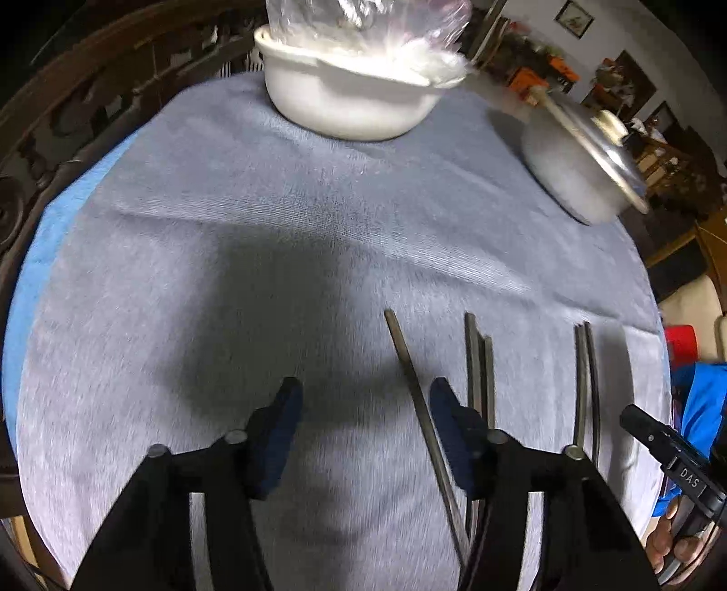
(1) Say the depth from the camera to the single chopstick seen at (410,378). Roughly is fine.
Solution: 0.15 m
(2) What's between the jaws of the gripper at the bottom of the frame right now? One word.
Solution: Nothing
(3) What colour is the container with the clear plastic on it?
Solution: White or off-white
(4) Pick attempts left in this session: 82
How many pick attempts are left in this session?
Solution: There are 82 pick attempts left.
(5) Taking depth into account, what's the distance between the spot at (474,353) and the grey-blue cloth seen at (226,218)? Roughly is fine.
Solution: 0.17 m
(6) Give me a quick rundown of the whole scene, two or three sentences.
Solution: A table covered with a grey-blue cloth has several thin dark sticks that look like chopsticks lying on it. At the far side are a white pot or bowl with clear plastic on it and a silver pot with a lid. Black gripper jaws are in the foreground, and a hand holds another black device at the right edge.
